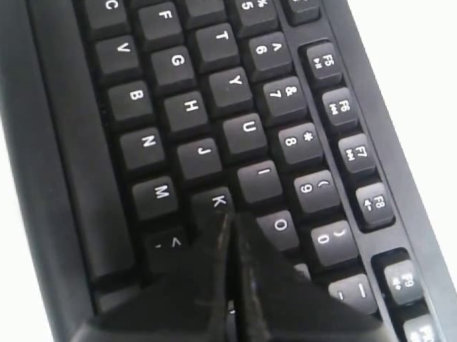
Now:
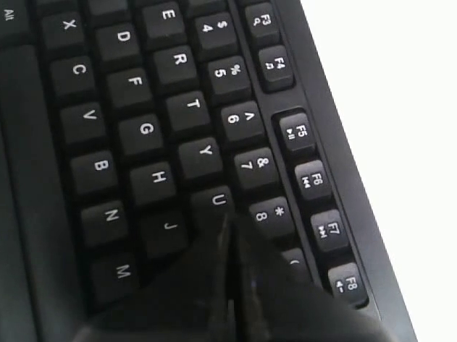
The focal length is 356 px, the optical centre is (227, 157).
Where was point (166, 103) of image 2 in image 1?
[195, 35]
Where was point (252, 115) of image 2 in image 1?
[279, 45]
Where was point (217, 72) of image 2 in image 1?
[244, 5]
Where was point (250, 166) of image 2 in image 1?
[278, 95]
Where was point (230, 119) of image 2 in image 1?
[258, 50]
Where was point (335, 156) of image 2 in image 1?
[361, 85]
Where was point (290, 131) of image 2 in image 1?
[317, 60]
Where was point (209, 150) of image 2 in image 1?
[238, 79]
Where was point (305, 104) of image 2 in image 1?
[331, 36]
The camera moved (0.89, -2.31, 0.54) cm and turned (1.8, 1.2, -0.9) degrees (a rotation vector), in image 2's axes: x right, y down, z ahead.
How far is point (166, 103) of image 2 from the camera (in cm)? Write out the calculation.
Same point in image 1: (195, 35)
Lens distortion: small
Corrected for the turn = (195, 35) rotated by (-1.8, -1.2, 0.9) degrees = (190, 47)
Disparity in y = 47 - 103 = -56 px
Pixels from centre = 47 - 157 = -110 px
Depth = (focal length · move down - pixels from centre · move ahead) / disparity = (356 · (-2.31) - (-110) · 0.54) / (-56) = (-822.36 - (-59.4)) / (-56) = -762.96 / (-56) = 13.6 cm
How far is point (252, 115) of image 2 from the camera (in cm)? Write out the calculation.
Same point in image 1: (279, 45)
Lens distortion: small
Corrected for the turn = (279, 45) rotated by (-1.8, -1.2, 0.9) degrees = (273, 58)
Disparity in y = 58 - 115 = -57 px
Pixels from centre = 58 - 157 = -99 px
Depth = (focal length · move down - pixels from centre · move ahead) / disparity = (356 · (-2.31) - (-99) · 0.54) / (-57) = (-822.36 - (-53.46)) / (-57) = -768.9 / (-57) = 13.5 cm
